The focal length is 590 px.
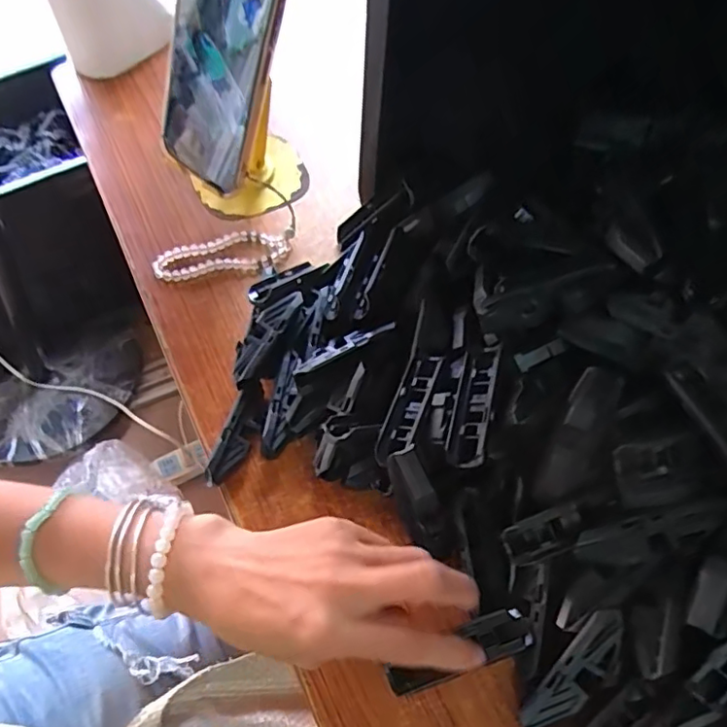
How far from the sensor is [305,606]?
24.7 centimetres

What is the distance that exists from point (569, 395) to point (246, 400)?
187mm

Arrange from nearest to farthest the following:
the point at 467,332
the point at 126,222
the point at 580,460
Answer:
the point at 580,460
the point at 467,332
the point at 126,222

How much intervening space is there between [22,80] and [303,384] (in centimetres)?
102.7

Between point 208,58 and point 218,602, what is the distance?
13.97 inches

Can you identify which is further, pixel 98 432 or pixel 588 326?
pixel 98 432

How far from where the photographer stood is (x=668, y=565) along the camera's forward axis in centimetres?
30.0

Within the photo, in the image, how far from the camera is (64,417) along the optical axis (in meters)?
0.971

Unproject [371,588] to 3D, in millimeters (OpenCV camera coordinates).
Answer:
(3, 100, 249)

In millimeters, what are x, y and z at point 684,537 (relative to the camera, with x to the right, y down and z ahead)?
(154, 87, 295)

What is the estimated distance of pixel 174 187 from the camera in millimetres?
494

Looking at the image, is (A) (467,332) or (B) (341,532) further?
(A) (467,332)

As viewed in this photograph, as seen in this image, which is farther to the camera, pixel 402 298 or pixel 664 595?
pixel 402 298

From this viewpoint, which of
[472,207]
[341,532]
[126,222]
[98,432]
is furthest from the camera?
[98,432]

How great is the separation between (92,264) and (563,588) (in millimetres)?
972

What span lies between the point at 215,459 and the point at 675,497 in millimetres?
243

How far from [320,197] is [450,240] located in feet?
0.489

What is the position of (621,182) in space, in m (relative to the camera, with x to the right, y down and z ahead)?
(0.158, -0.109, 0.410)

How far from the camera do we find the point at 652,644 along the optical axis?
27.7cm

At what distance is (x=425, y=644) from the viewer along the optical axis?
251 mm

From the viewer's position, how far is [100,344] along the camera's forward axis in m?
1.097

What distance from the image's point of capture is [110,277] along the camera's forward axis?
1057mm

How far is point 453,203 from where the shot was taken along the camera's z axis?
0.418 m
